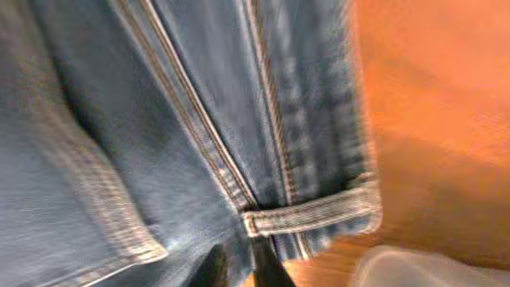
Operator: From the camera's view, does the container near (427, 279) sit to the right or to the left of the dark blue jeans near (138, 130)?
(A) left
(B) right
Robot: B
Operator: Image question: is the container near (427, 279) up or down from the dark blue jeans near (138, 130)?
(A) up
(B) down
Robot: B
